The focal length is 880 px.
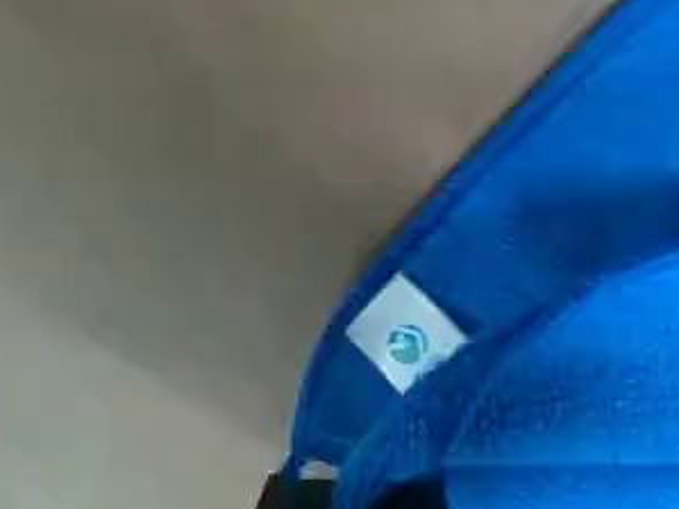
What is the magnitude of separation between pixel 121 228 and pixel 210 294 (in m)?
0.026

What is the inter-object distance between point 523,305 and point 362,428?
2.02 inches

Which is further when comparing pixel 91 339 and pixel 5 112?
pixel 91 339

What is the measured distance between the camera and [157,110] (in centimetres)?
19.0

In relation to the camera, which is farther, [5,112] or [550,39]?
[5,112]

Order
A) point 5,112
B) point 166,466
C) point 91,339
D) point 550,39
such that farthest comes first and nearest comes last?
1. point 166,466
2. point 91,339
3. point 5,112
4. point 550,39

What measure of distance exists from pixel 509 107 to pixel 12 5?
0.339ft

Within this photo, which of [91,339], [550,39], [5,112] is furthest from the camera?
[91,339]

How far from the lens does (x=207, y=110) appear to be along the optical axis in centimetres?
18.9

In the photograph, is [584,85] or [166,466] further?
[166,466]

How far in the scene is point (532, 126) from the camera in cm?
17.9

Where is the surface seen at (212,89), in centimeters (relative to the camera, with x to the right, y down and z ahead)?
(-2.6, -3.5, 18.6)

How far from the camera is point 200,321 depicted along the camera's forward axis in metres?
0.218

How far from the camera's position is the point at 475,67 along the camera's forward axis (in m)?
0.176

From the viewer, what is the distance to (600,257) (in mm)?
195

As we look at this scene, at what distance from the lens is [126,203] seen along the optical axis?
203 mm

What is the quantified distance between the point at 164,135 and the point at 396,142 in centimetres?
5.0

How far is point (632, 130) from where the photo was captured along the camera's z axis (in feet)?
0.579

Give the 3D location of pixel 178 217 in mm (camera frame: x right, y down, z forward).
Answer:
(-36, -9, 203)

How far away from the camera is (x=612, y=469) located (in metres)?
0.213

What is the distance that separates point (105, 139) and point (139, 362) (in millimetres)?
61

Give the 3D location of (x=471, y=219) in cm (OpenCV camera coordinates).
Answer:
(2.9, -0.8, 19.2)

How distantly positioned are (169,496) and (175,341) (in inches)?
2.18
